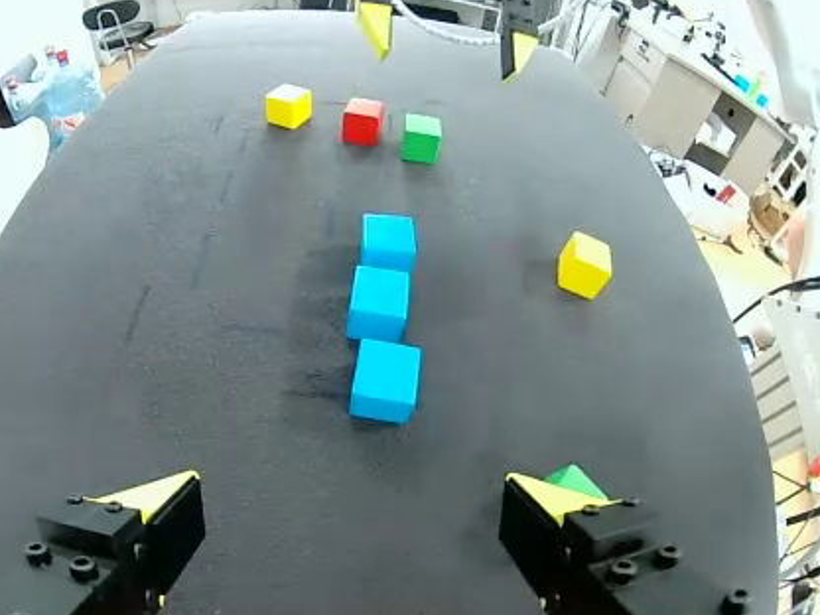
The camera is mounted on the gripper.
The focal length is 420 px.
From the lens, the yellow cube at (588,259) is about 24.4 centimeters away.
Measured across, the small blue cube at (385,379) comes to 3.0 centimeters.
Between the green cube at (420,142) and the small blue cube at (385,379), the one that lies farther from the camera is the green cube.
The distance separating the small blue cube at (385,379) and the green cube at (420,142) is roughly 21.7 centimeters.
